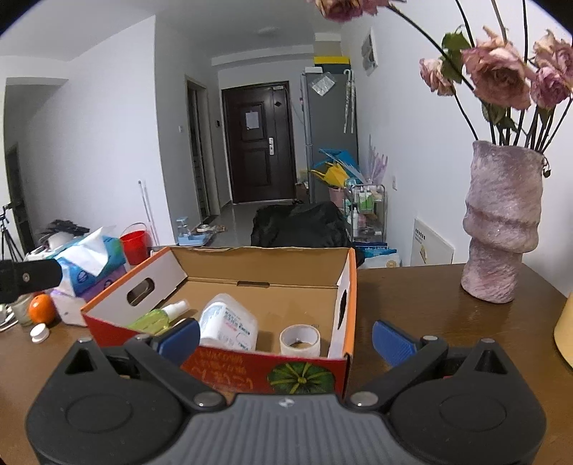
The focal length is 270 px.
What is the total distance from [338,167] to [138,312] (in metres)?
2.361

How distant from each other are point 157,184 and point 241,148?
2301 millimetres

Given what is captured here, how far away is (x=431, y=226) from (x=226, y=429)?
1.278 meters

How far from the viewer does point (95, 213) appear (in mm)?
2535

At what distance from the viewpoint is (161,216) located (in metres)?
2.569

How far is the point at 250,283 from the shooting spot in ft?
1.509

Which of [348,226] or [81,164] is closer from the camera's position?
[348,226]

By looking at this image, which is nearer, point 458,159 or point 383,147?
point 458,159

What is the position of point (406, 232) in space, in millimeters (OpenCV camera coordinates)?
(705, -153, 1467)

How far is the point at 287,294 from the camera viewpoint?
42.3cm

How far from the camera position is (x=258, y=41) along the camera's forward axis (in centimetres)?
302.7

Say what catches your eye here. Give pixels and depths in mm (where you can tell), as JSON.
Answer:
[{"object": "white cap", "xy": [39, 332]}, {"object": "tape roll", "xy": [300, 339], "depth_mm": 311}, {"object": "clear white-labelled container", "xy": [229, 323]}, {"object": "purple vase", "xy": [501, 221], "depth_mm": 278}, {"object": "green spray bottle", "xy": [157, 316], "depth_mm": 334}, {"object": "open cardboard box", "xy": [222, 368], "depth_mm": 227}]

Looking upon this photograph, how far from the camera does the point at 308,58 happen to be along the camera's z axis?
356.8cm

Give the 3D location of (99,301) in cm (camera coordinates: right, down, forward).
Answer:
(-26.0, 6.0, 29.8)

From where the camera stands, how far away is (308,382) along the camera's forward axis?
0.211 meters

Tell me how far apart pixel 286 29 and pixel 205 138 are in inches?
81.05

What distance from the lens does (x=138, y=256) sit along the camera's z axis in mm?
2493
